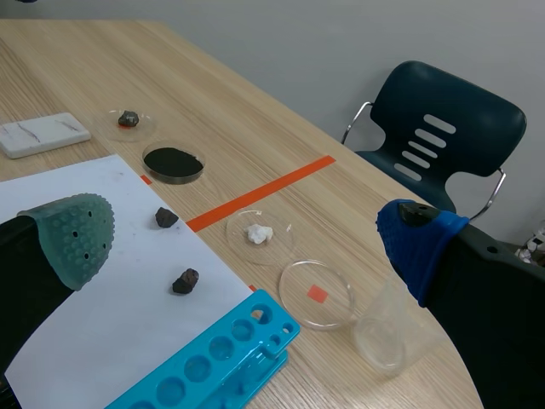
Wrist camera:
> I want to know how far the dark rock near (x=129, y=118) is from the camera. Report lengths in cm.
I'd say 52.0 cm.
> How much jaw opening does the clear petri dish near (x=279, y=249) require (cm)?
Around 9.2 cm, I'd say.
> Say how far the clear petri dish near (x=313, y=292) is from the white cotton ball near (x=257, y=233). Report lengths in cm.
Approximately 9.9 cm.
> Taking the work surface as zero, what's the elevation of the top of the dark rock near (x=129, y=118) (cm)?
It reaches 1.6 cm.
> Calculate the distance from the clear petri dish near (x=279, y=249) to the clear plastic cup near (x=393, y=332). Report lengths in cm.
About 17.1 cm.
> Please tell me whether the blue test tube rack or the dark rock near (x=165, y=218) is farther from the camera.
The dark rock sits farther back.
